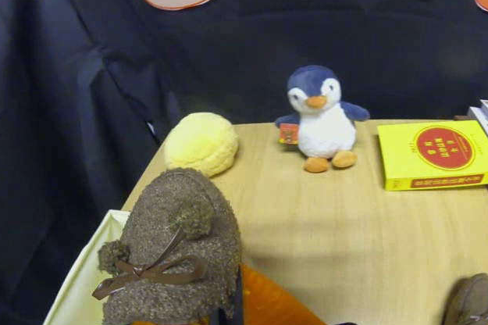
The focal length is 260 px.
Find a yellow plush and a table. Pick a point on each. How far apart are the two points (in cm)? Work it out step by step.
Yellow plush: pixel (201, 142), depth ~ 50.7 cm
Table: pixel (361, 246), depth ~ 35.3 cm
Gap across the image ~ 33.3 cm
Depth gap = 50.7 - 35.3 = 15.4 cm
Total distance = sqrt(gap across the image**2 + depth gap**2) = sqrt(33.3**2 + 15.4**2) = 36.7 cm
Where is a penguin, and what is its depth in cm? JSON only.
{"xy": [320, 119], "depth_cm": 45.7}
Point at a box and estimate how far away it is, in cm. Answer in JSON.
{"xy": [76, 308], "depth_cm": 23.2}
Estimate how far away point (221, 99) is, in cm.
83.4
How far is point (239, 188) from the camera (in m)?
0.521
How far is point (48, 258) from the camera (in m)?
0.599
